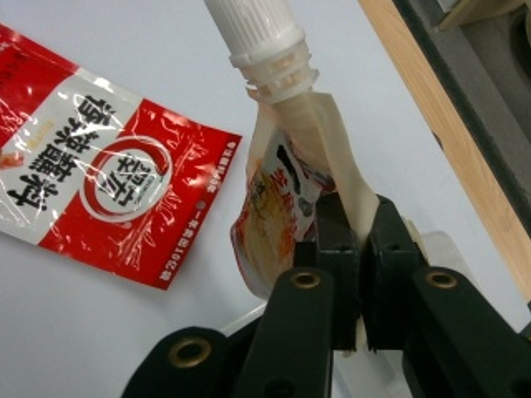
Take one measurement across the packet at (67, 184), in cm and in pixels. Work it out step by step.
Real size: about 15.5 cm
Edge pixels: (39, 245), (114, 84)
Apparent size = sqrt((114 - 39)^2 + (245 - 84)^2) = 178 px
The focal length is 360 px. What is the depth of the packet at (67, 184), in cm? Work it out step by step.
Depth = focal length * real size / apparent size = 360 * 15.5 / 178 = 31.3 cm
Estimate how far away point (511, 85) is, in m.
1.607
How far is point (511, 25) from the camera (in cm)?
175.2
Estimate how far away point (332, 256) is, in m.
0.077
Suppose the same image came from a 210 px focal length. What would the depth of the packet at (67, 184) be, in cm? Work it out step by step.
Depth = focal length * real size / apparent size = 210 * 15.5 / 178 = 18.3 cm
